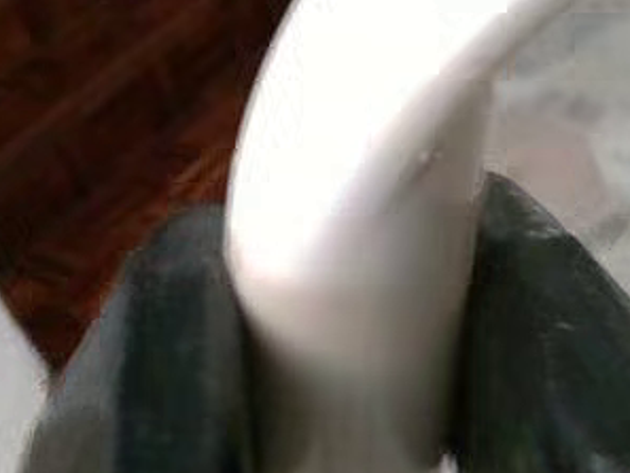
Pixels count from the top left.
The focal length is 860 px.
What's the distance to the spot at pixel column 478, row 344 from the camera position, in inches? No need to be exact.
3
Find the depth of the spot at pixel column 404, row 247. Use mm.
64
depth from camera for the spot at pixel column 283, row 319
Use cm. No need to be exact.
7
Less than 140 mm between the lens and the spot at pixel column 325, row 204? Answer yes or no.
yes
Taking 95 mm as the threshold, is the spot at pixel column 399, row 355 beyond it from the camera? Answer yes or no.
no
